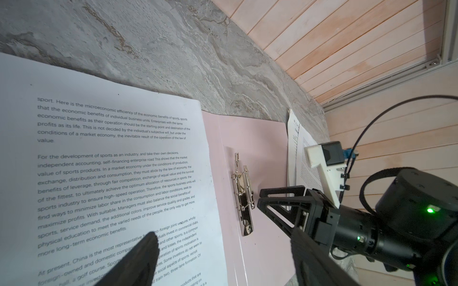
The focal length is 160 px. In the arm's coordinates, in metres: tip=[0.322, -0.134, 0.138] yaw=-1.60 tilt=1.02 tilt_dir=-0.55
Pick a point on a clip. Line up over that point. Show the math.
Clip: at (242, 183)
Going straight down, the gripper lands at: (153, 227)
Gap right in the picture ≈ 0.142 m
Gap up in the picture ≈ 0.061 m
Picture right, in the arm's axes = (cos(yaw), sin(yaw)) = (cos(-1.60), sin(-1.60)) = (-0.029, -1.000)
Picture up, in the arm's axes = (-sin(yaw), cos(yaw)) = (1.000, -0.029)
Move = gap right × picture right + gap up × picture up = 0.142 × (-0.029, -1.000) + 0.061 × (1.000, -0.029) = (0.057, -0.144) m
New position = tip + move = (0.322, -0.134) + (0.057, -0.144) = (0.379, -0.278) m
Distance to move = √(0.057² + (-0.144)²) = 0.155 m
Lined up to begin with (within 0.02 m)? 0.155 ≥ 0.02, so no
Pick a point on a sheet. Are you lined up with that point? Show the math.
Sheet: at (105, 172)
Going straight down, the gripper lands at: (153, 227)
Gap right in the picture ≈ -0.056 m
Gap up in the picture ≈ 0.052 m
Picture right, in the arm's axes = (cos(yaw), sin(yaw)) = (cos(-1.60), sin(-1.60)) = (-0.029, -1.000)
Picture up, in the arm's axes = (-sin(yaw), cos(yaw)) = (1.000, -0.029)
Move = gap right × picture right + gap up × picture up = -0.056 × (-0.029, -1.000) + 0.052 × (1.000, -0.029) = (0.054, 0.054) m
New position = tip + move = (0.322, -0.134) + (0.054, 0.054) = (0.376, -0.080) m
Distance to move = √(0.054² + 0.054²) = 0.076 m
Lined up (within 0.02 m)? 0.076 ≥ 0.02, so no
